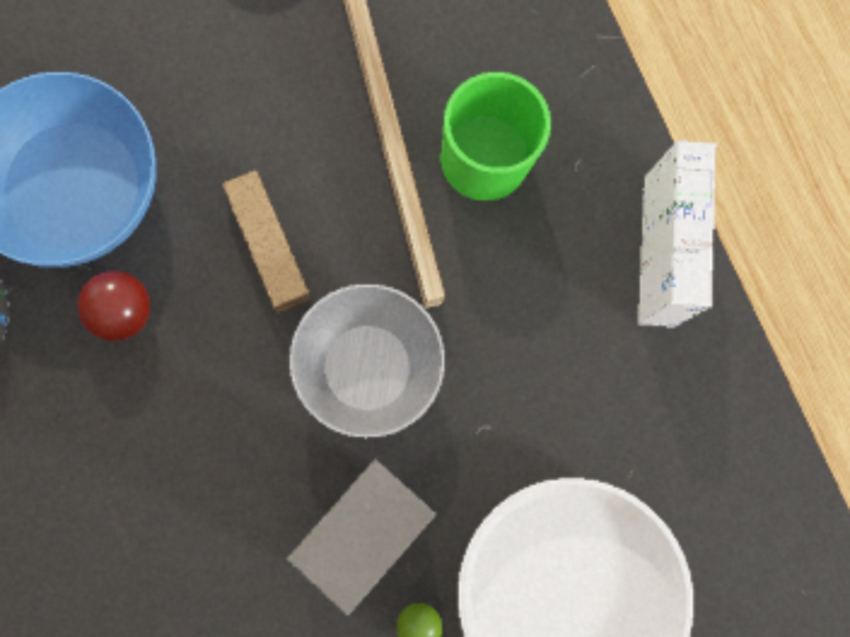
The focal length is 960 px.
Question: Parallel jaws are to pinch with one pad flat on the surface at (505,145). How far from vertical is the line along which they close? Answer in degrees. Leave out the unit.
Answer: 0

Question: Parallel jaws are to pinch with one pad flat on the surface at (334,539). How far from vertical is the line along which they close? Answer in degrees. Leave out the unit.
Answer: 0

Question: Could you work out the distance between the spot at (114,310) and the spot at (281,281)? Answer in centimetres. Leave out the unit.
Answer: 9

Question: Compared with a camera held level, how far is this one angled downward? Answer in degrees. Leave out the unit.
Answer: 79

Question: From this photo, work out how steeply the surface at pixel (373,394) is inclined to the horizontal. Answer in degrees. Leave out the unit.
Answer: 1

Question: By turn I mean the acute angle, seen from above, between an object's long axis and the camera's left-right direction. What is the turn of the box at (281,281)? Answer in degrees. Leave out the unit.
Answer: 66

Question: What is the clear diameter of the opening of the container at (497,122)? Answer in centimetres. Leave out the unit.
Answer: 5

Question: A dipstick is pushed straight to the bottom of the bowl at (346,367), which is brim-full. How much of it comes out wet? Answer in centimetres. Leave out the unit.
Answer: 3

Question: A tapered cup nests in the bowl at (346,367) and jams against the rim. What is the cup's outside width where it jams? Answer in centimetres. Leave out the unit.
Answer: 8

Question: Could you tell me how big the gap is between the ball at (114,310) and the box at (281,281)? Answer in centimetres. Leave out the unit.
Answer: 6

